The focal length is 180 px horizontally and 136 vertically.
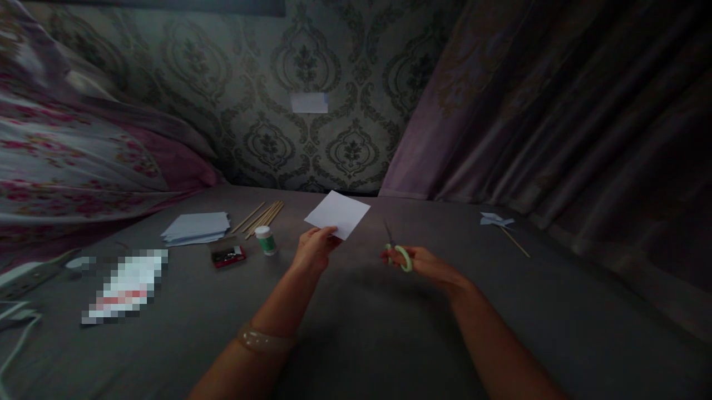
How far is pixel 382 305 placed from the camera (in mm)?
325

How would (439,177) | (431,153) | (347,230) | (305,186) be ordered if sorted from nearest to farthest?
(347,230) → (431,153) → (439,177) → (305,186)

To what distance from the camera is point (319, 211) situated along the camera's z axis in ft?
1.190

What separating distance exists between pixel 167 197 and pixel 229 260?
0.404 metres

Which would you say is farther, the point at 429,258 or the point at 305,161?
the point at 305,161

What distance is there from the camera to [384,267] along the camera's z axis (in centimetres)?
40.2

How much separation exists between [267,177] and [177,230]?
0.522 metres

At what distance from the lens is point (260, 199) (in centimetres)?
64.9

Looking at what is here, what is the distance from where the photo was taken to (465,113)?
1.631 feet

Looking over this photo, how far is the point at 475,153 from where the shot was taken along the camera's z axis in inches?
23.48

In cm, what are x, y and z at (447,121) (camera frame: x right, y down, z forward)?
(28.2, -32.0, 51.9)

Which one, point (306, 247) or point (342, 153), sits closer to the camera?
point (306, 247)

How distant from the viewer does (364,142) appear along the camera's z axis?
69.6cm

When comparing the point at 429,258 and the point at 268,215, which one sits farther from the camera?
the point at 268,215

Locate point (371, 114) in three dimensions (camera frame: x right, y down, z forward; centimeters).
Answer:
(7.5, -41.9, 62.4)

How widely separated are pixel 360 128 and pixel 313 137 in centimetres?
19.4

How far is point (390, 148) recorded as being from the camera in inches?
27.85

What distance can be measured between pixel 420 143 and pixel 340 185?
0.415 m

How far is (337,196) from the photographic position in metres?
0.366

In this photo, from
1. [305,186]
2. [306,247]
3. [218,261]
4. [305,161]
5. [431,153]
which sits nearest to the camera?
[306,247]

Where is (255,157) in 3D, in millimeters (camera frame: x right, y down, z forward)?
(-429, -283, 806)

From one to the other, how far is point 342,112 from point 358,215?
1.780ft

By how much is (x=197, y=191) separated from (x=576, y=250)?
48.64 inches
